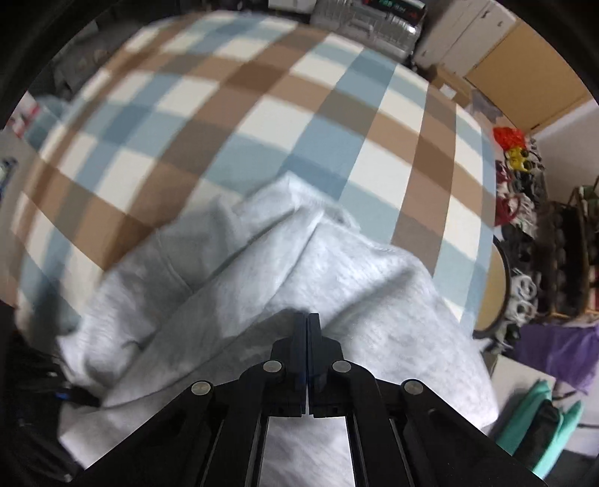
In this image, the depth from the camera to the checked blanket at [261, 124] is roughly 20 cm.
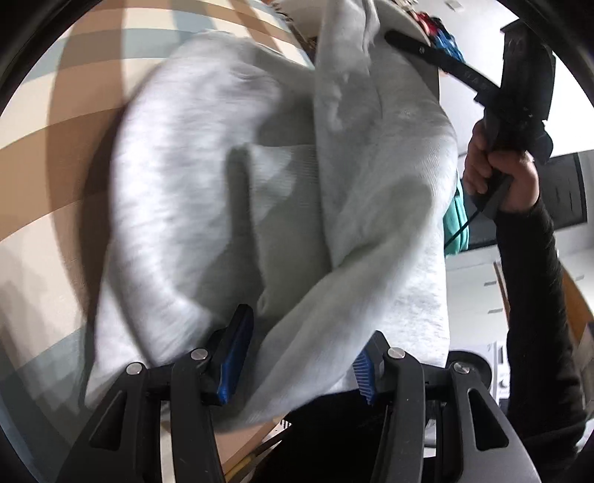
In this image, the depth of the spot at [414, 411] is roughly 5 cm.
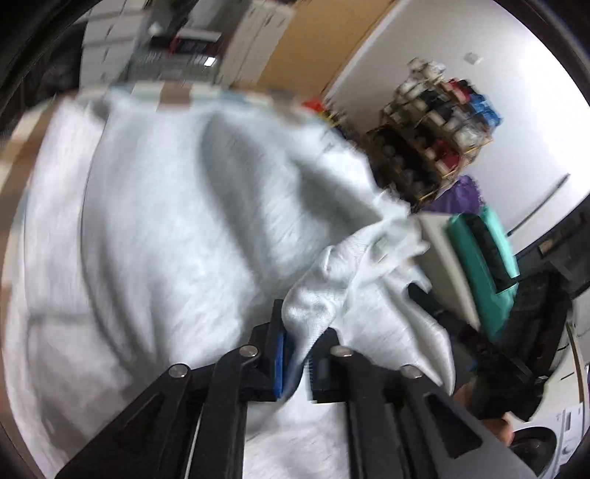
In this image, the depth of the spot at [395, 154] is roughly 123 cm.
